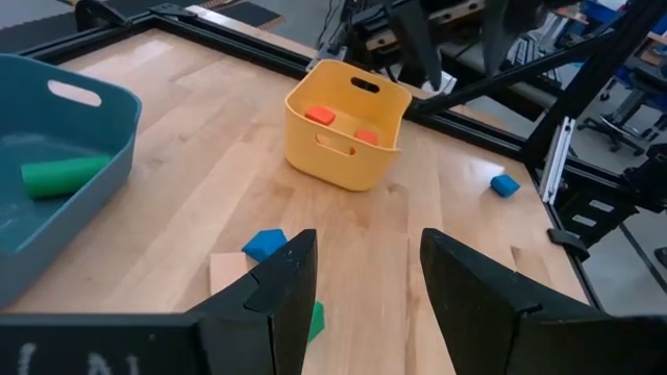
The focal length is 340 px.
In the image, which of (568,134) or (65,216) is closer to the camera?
(65,216)

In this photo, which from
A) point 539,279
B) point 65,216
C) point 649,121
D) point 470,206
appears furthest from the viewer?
point 649,121

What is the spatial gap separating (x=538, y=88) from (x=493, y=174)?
1.164 ft

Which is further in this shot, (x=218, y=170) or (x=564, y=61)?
(x=564, y=61)

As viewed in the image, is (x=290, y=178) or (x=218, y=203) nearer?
(x=218, y=203)

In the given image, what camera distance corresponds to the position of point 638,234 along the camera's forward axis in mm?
2285

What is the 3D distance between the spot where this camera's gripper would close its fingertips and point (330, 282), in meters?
0.208

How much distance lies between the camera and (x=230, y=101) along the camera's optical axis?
47.7 cm

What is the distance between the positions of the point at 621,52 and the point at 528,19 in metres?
0.363

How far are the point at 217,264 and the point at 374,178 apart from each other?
20.0 cm

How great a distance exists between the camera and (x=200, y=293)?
263mm

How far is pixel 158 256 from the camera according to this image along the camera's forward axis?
0.275 meters

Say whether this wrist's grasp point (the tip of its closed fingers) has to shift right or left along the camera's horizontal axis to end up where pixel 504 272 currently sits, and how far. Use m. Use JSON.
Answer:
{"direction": "right", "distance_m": 0.027}

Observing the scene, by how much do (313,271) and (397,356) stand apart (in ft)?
0.727

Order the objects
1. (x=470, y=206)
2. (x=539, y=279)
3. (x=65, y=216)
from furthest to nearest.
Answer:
(x=470, y=206)
(x=539, y=279)
(x=65, y=216)

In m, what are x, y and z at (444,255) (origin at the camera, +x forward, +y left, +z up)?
(0.087, -0.028, -0.017)

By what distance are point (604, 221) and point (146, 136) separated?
792mm

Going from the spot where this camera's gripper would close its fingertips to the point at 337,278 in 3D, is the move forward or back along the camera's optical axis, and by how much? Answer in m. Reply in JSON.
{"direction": "forward", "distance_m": 0.203}

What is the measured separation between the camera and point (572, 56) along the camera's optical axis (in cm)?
51.4

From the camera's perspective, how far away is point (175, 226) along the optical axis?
0.988 ft

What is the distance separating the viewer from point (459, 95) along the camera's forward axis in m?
0.588

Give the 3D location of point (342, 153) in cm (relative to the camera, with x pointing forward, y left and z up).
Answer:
(37.7, -0.7, 4.1)

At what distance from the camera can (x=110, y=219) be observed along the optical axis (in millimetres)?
287

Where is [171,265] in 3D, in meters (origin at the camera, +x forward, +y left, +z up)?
(0.274, 0.134, -0.061)

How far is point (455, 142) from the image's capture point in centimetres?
60.2

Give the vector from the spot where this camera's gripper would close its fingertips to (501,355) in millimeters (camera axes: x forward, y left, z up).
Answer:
(-46, -21, -12)

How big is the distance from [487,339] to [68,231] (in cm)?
28.9
